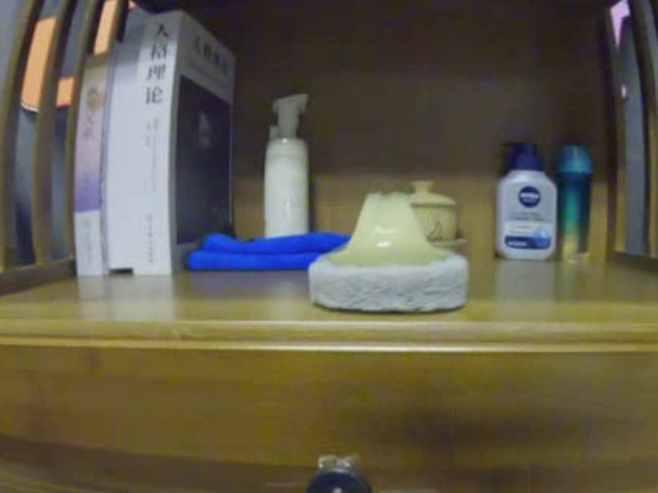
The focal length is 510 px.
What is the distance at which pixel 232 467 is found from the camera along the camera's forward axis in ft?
0.587

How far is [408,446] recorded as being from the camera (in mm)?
171

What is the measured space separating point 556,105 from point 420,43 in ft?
0.588

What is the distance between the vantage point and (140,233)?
42.4 centimetres

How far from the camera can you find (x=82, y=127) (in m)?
0.427

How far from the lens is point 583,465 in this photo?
163 mm

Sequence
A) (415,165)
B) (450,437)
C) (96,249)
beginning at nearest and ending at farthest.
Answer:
(450,437) < (96,249) < (415,165)

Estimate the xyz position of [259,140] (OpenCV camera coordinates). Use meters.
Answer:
(-0.083, -0.145, 0.580)

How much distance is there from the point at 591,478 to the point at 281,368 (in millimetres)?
136

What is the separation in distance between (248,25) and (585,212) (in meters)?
0.480

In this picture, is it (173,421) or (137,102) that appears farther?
(137,102)

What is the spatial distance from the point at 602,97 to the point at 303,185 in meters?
0.373

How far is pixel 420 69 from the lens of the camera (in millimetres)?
553

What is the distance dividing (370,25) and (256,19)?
142mm

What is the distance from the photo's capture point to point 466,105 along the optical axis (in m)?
0.549

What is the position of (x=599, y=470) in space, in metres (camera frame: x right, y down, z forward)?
(0.108, 0.100, 0.162)

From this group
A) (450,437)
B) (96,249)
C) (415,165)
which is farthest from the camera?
(415,165)

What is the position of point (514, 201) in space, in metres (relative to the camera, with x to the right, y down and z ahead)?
(0.196, -0.062, 0.517)

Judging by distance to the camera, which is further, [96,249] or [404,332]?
[96,249]

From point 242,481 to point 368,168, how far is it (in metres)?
0.452

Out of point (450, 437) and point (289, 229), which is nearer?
point (450, 437)

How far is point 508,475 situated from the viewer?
0.167 metres

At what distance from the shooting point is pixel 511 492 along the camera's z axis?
16.7cm
